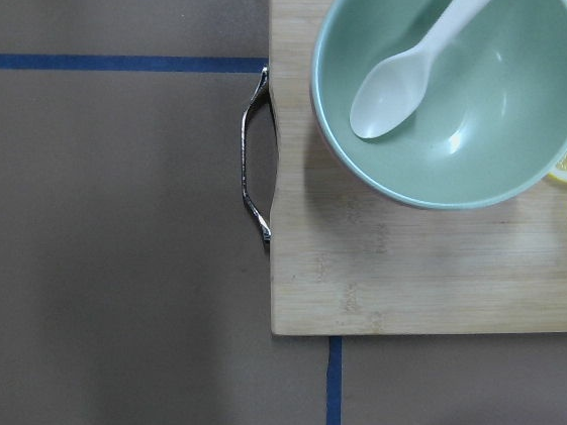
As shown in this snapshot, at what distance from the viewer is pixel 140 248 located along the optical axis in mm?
316

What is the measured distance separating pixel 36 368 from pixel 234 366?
0.134m

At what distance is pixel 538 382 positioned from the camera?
0.322m

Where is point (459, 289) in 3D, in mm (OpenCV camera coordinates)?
(115, 50, 306)

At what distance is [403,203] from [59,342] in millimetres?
246

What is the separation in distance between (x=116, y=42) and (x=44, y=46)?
48 millimetres

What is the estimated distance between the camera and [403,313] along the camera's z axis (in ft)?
1.000

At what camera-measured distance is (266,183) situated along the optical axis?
0.315m

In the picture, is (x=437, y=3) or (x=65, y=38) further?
(x=65, y=38)

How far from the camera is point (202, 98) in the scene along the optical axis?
0.316 meters

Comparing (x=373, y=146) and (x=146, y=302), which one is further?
(x=146, y=302)

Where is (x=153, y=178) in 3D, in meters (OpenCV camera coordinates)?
(-0.088, -0.023, 0.315)

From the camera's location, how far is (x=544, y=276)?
30.8cm

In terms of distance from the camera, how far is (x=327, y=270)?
0.303 metres

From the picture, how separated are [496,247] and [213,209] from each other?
0.620ft

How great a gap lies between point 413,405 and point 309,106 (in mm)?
215

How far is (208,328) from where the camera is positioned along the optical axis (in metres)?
0.318

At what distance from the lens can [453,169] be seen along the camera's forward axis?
27.1 centimetres

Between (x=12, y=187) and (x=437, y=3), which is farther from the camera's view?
(x=12, y=187)

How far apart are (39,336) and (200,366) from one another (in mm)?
110

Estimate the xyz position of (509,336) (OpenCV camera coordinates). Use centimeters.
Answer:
(15.5, 8.5, 32.0)
